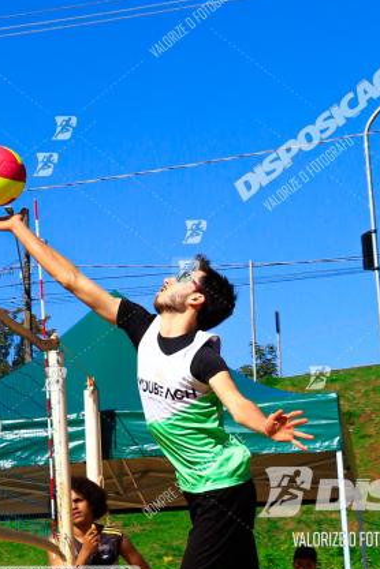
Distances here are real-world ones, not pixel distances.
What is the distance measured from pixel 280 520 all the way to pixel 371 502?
2016 mm

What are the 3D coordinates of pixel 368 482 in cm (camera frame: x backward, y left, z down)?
(-2676, -379, 422)

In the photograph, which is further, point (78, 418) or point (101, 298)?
point (78, 418)

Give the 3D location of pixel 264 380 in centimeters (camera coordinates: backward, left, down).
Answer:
(-3445, -203, 261)

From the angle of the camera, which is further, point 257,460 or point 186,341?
point 257,460

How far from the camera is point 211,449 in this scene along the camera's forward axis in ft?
17.1

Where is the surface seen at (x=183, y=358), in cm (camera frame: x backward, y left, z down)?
(-526, 3, 31)

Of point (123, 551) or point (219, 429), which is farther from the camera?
point (123, 551)

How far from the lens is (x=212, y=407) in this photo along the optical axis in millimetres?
5308

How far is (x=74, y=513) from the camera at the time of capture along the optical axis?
7.22 metres

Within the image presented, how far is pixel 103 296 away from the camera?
548 cm

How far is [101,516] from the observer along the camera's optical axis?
7.45 m

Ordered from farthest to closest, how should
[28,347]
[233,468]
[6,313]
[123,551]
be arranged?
[28,347] > [123,551] > [6,313] > [233,468]

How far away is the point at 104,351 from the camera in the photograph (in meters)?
11.5

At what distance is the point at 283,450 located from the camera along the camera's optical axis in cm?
1001

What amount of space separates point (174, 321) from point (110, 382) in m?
5.96

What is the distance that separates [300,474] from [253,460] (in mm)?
428

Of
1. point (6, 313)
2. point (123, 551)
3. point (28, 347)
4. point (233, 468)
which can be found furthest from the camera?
point (28, 347)

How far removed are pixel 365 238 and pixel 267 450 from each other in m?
22.9

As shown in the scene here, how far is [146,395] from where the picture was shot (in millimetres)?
5324

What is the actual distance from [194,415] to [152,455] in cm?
525

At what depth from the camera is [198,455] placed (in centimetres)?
521

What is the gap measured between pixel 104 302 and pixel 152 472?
620 cm
